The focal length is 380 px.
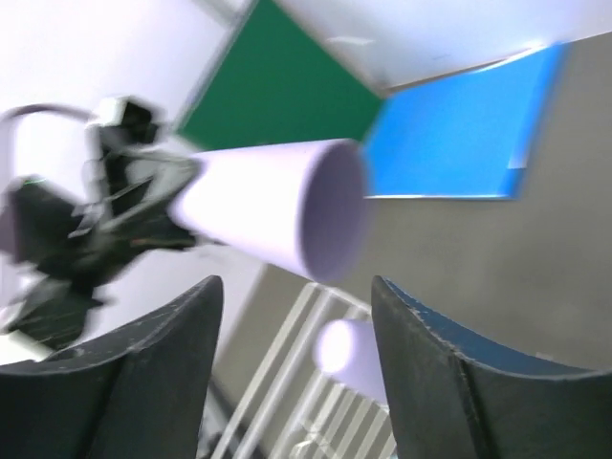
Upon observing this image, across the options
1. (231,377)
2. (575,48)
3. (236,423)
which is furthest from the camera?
(231,377)

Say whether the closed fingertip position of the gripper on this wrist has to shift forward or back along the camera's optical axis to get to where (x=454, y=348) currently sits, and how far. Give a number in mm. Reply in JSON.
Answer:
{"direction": "back", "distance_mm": 70}

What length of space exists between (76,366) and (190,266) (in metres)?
0.800

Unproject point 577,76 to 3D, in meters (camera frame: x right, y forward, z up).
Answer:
(0.336, 0.459, 0.194)

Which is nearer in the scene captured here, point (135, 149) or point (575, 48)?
point (135, 149)

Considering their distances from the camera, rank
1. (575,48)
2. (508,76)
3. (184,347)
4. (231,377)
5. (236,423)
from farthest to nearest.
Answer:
(231,377), (236,423), (508,76), (575,48), (184,347)

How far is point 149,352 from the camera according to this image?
0.077 m

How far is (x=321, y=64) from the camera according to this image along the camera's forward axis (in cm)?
68.2

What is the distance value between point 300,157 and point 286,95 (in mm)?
504

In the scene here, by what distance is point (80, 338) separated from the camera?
0.361 meters

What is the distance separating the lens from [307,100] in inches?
26.68

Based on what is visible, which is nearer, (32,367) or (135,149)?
(32,367)

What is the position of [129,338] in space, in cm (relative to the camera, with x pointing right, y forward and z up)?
(-4.0, 8.4, -2.4)

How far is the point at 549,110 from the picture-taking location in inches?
18.40

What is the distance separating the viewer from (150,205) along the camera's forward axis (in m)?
0.255

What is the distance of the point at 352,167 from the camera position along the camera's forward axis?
0.211 meters

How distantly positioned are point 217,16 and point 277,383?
28.60 inches

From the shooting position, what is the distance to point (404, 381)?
10.4 cm

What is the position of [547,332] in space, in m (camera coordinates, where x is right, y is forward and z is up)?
(0.235, 0.360, -0.097)

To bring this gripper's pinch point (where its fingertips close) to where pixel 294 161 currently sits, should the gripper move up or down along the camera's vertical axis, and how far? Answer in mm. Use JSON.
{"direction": "up", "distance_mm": 57}

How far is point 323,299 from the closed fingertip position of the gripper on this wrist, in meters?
0.495

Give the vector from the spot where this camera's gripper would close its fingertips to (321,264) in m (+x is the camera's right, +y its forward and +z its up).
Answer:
(0.013, 0.067, 0.002)

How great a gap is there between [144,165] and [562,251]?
40.5cm

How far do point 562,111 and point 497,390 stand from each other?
1.702 ft

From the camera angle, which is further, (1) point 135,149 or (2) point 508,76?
(2) point 508,76

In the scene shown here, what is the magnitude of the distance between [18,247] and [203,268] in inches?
21.17

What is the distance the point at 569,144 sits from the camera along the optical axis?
0.428 metres
